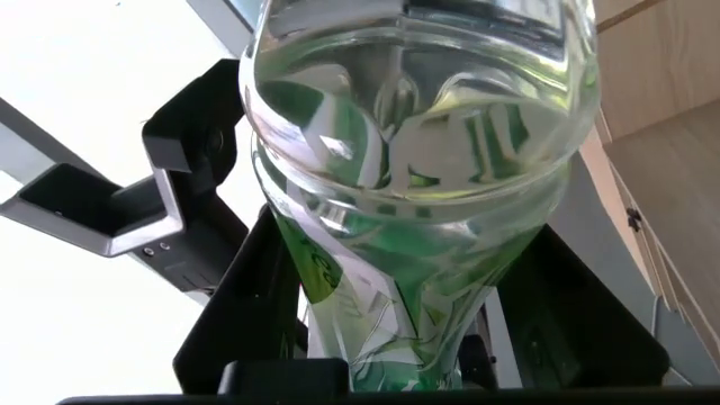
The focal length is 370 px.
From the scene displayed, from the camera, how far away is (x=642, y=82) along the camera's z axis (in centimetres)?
70.8

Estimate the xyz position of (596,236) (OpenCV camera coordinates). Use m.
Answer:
(0.962, 0.137, 1.481)

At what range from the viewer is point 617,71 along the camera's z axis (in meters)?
0.703

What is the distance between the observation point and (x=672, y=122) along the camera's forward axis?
0.745m

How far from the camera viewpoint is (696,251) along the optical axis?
56.1 cm

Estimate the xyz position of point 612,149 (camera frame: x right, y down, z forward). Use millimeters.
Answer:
(553, -118, 797)

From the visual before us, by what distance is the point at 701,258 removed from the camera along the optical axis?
1.808 feet

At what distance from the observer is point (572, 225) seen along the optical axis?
1601 millimetres

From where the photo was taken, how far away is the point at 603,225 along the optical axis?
1.491 metres

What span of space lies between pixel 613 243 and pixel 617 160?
31.96 inches

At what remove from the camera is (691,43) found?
650 millimetres

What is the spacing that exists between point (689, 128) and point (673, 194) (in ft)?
0.577

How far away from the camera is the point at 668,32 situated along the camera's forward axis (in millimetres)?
645

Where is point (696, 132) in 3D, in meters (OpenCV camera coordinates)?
(0.650, -0.137, 0.703)
